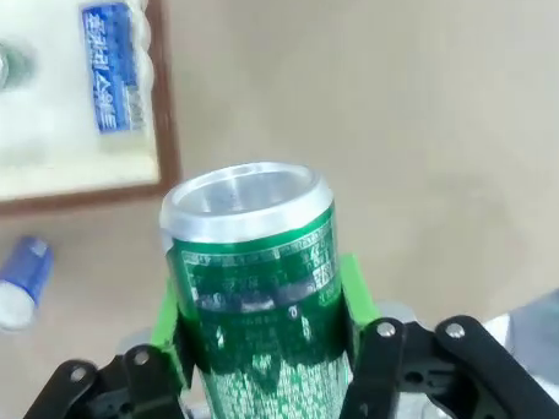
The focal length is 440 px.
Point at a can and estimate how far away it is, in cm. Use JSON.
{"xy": [248, 228], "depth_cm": 10.5}
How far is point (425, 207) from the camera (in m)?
0.603
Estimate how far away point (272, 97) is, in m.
0.522
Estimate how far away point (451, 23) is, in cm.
57.3
